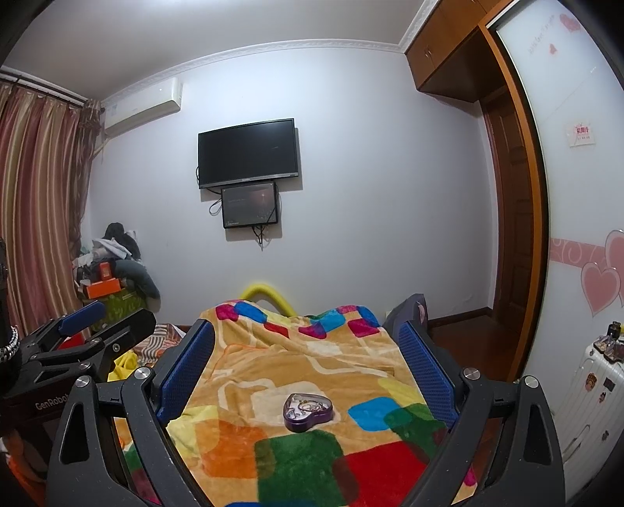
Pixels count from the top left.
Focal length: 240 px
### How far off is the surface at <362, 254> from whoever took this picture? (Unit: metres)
1.721 metres

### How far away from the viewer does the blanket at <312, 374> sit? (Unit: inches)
21.9 inches

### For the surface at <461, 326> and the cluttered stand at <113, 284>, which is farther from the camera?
the surface at <461, 326>

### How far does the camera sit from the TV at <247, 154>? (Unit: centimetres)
155.3 centimetres

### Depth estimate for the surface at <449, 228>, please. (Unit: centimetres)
168.8 centimetres

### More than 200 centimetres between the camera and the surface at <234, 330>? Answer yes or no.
no

